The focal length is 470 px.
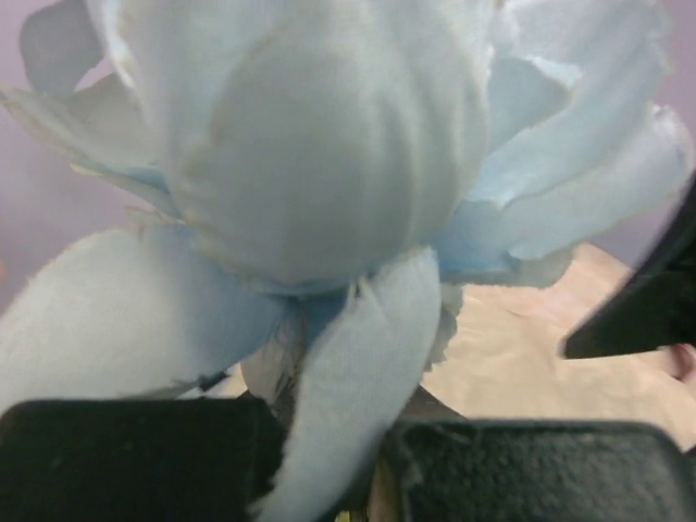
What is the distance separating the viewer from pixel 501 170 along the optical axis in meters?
0.08

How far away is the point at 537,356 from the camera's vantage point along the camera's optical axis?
633mm

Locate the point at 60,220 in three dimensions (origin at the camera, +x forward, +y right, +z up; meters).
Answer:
(0.534, -0.333, 0.047)

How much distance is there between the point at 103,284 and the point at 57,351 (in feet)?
0.03

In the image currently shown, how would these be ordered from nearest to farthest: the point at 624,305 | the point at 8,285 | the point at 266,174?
the point at 266,174
the point at 624,305
the point at 8,285

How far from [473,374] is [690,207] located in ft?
1.31

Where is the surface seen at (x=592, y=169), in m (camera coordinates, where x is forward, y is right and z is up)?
(0.076, 0.039, 0.015)

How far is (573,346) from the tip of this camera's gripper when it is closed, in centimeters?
17.1

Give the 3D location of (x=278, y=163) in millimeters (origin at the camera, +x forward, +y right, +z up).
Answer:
(60, -9, 12)

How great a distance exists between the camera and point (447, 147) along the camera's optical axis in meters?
0.06

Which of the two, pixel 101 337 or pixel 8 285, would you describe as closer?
pixel 101 337

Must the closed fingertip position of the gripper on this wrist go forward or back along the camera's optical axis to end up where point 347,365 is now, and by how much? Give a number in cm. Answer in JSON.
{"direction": "back", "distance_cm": 8.2}

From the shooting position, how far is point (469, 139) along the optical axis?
0.215 ft

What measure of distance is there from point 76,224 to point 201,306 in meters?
0.57

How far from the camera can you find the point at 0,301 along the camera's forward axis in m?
0.54

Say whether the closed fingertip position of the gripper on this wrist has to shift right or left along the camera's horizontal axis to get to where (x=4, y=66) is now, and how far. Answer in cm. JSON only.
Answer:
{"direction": "left", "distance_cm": 30.8}

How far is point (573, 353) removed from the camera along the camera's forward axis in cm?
26.3

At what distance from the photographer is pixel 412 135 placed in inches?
2.41

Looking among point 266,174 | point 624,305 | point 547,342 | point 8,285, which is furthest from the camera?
point 547,342

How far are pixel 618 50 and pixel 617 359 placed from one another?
670mm

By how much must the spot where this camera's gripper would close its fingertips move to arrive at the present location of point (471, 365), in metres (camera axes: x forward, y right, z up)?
(0.466, 0.163, -0.118)

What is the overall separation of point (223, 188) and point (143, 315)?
0.02 metres

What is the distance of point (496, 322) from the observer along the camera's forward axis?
0.67 meters

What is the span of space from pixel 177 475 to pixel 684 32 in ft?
2.74

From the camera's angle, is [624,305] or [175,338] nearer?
[175,338]

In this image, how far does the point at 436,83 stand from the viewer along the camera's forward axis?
0.06 metres

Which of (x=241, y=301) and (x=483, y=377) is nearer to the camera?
(x=241, y=301)
